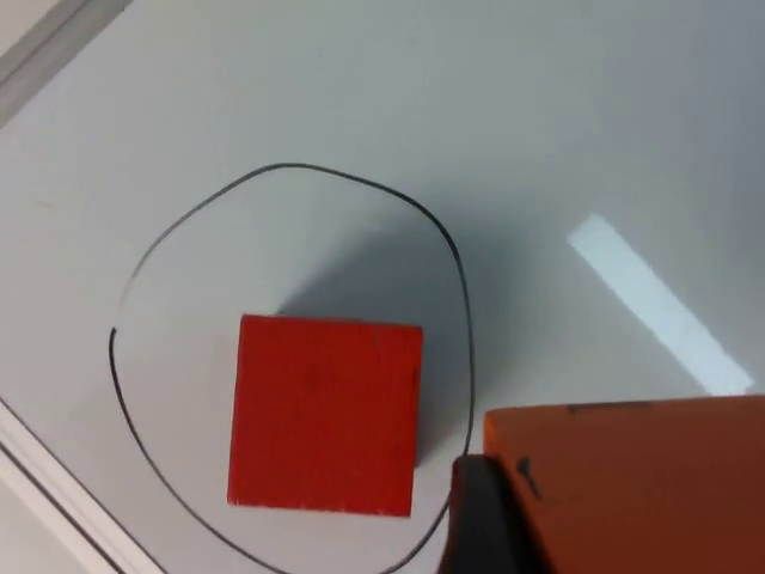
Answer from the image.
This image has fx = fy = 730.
Question: Direction check: does moving the circle seen at column 460, row 287 to the red cube seen at column 324, row 413 mean going left or right in the image?
Answer: left

Question: To be centred horizontally in the shot, must the orange cube seen at column 634, row 484 move to the right or to the left?
Answer: left

Question: Is the red cube seen at column 324, row 413 more than 7 centimeters wide? (yes/no)
Answer: no

